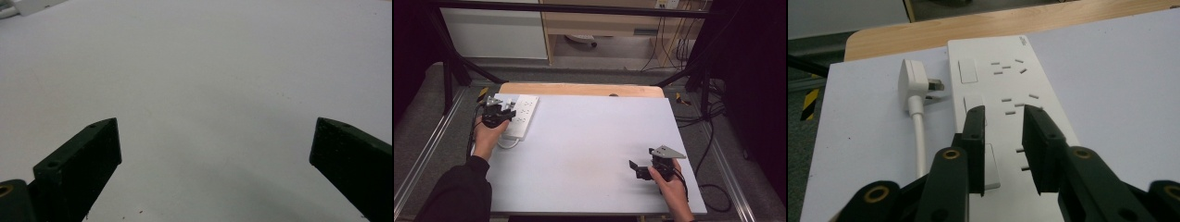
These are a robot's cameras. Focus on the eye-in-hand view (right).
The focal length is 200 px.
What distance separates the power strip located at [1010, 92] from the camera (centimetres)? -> Looks like 16.8 cm.
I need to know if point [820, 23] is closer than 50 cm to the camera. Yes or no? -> no
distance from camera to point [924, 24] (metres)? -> Point [924, 24] sits about 0.302 m away.
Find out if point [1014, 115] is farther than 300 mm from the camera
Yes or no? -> no
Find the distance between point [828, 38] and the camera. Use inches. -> 44.8 in or so.
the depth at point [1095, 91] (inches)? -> The camera is 8.1 in from point [1095, 91].
